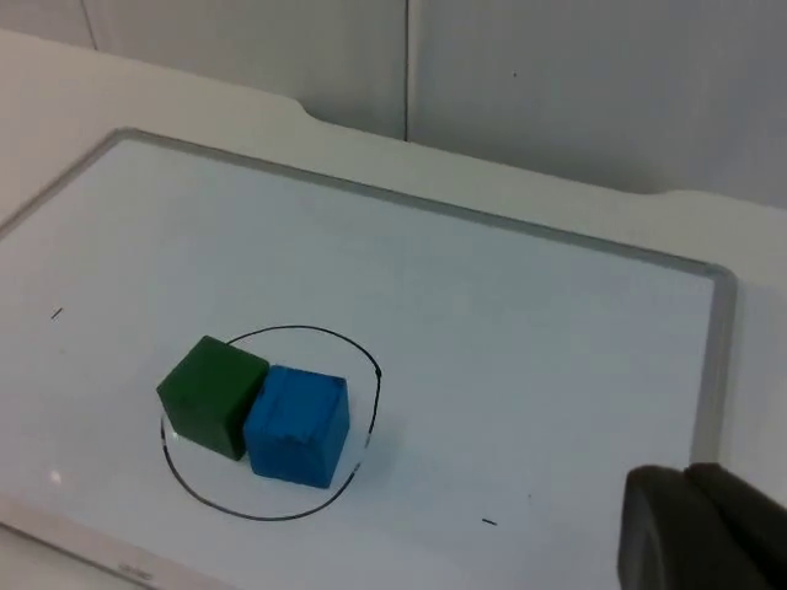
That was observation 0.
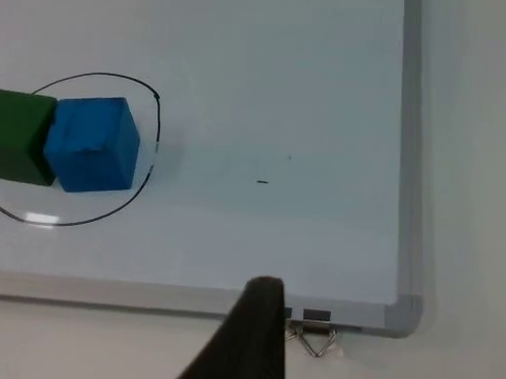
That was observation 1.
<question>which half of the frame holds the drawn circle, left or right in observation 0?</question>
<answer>Left.</answer>
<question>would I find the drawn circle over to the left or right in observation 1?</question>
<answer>Left.</answer>
